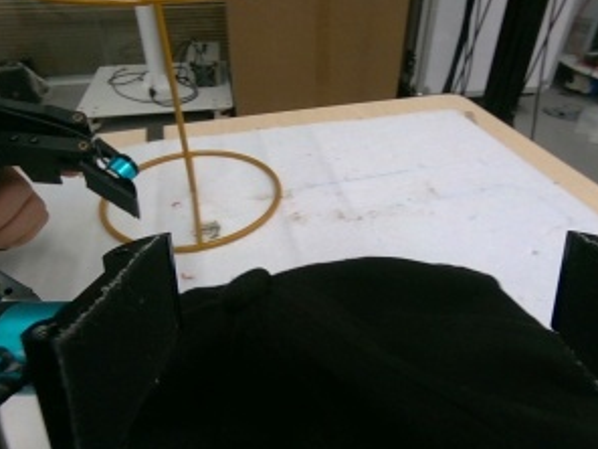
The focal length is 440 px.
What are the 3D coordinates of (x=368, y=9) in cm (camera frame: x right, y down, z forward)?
(27.9, -85.7, 174.4)

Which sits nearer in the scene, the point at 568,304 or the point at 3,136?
the point at 568,304

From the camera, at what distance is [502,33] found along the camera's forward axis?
1.230m

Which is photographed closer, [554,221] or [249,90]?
[554,221]

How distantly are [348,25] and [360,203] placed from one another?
1.591 metres

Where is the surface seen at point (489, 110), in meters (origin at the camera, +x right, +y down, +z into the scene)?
(0.593, -0.354, 1.339)

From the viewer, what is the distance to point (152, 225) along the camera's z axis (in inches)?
14.68

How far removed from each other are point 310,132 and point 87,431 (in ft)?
1.552

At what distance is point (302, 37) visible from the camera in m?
1.779

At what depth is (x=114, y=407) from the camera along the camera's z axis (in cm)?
6.9

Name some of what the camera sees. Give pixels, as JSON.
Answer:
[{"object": "cap", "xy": [376, 383]}]

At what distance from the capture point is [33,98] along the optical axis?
217.9 centimetres

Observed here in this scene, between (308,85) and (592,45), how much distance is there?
1755 mm

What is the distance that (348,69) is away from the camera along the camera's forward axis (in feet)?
6.168

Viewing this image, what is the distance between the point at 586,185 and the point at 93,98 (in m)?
2.098

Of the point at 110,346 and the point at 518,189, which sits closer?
the point at 110,346

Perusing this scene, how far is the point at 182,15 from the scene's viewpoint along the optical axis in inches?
89.34

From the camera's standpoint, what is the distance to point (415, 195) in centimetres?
40.5
